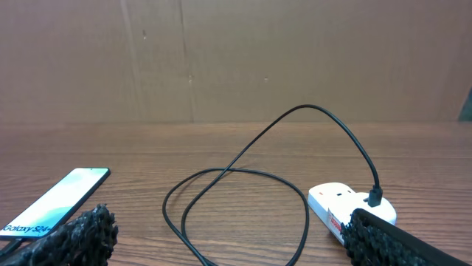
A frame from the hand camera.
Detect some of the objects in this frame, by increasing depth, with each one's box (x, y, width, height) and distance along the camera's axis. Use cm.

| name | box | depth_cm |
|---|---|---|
| black power cable | [162, 104, 220, 162] | 26.2 |
| white power strip | [308, 183, 89, 62] | 30.4 |
| smartphone | [0, 168, 111, 71] | 36.2 |

